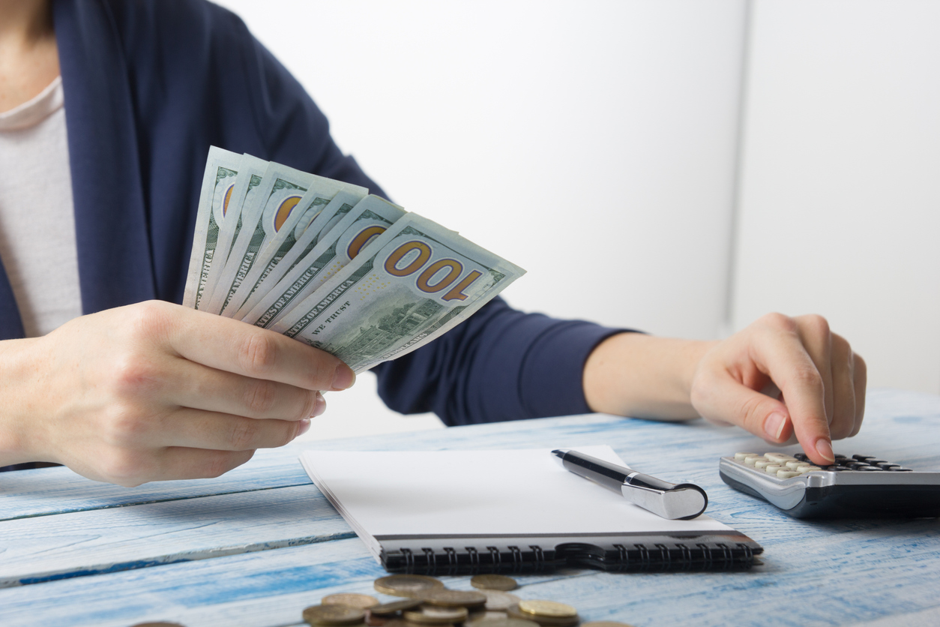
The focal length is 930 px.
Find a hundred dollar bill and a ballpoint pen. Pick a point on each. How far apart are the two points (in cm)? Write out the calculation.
Hundred dollar bill: at (399, 294), depth ≈ 36.6 cm
Ballpoint pen: at (636, 486), depth ≈ 37.5 cm
Difference across the image ≈ 12.3 cm
Depth difference = 37.5 − 36.6 = 0.9 cm
Straight-line distance = √(difference across the image² + depth difference²) = √(12.3² + 0.9²) = 12.3 cm
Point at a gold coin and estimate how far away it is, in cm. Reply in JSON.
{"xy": [406, 585], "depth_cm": 30.6}
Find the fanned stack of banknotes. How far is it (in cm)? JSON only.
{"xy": [330, 262], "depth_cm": 35.5}
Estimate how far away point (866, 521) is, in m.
0.390
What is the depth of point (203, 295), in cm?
37.5
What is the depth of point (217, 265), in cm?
36.3
